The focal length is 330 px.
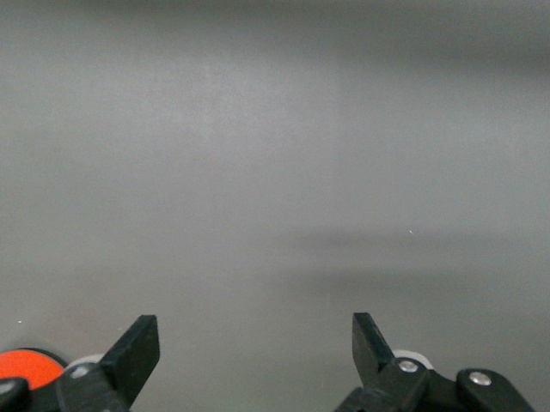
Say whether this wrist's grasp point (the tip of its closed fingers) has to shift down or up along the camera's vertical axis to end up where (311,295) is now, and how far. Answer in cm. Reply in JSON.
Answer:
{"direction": "down", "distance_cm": 8.8}

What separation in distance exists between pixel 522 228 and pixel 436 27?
1.182ft

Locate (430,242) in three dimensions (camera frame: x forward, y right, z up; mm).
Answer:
(564, 260, -56)

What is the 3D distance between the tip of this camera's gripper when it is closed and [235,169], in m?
0.407

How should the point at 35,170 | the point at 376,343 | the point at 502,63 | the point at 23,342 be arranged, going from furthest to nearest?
the point at 23,342
the point at 35,170
the point at 502,63
the point at 376,343

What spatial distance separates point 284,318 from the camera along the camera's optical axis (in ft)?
1.932

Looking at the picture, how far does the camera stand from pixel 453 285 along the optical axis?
0.575 metres

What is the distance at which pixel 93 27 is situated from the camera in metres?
0.512

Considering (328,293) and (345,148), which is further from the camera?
(328,293)

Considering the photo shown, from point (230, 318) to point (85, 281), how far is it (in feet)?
0.861

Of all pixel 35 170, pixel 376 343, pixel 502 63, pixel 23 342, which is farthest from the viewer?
pixel 23 342

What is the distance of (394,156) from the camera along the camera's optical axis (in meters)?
0.541

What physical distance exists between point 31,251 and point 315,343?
1.715ft

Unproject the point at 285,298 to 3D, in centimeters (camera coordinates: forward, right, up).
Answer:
(58.3, 1.4, -15.5)

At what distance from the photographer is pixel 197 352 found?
60.2 centimetres

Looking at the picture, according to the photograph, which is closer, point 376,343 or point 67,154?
point 376,343

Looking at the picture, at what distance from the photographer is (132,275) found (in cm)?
57.8

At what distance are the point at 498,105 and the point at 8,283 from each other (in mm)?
877

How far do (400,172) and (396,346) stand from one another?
31.0cm

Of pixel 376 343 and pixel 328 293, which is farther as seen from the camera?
pixel 328 293

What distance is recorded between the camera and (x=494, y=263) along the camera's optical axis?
568mm

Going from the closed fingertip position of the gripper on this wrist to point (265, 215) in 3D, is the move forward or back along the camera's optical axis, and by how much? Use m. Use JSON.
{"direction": "forward", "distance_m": 0.395}

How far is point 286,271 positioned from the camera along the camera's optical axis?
575 mm

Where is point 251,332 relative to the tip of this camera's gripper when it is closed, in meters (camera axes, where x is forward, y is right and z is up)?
(0.430, -0.037, -0.158)

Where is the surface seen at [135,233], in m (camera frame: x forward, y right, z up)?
(0.566, -0.243, -0.041)

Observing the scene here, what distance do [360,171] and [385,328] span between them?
0.283 m

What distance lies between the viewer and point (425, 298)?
580mm
